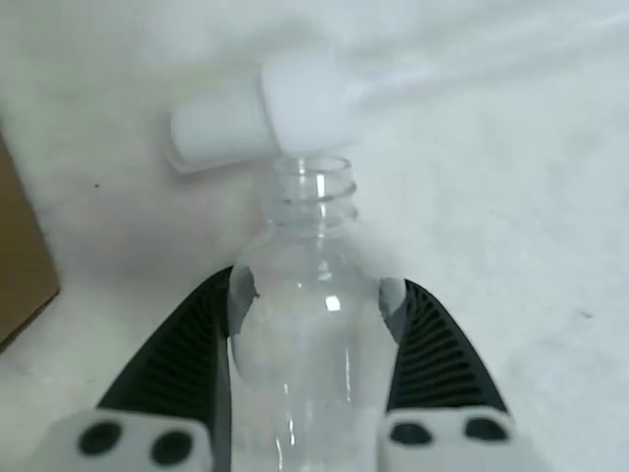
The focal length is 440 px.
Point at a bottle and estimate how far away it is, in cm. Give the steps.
Location: (315, 305)
Endpoints: (228, 314), (404, 314)
Size in the image = 404 - 228 = 176 px
Real size ≈ 4.8 cm
Distance = focal length × real size / size in the image = 440 × 4.8 / 176 = 12.0 cm
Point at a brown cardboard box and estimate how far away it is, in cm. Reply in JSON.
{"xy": [29, 284], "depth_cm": 12.1}
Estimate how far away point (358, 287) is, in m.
0.12
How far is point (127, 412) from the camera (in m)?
0.08
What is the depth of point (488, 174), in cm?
12.2
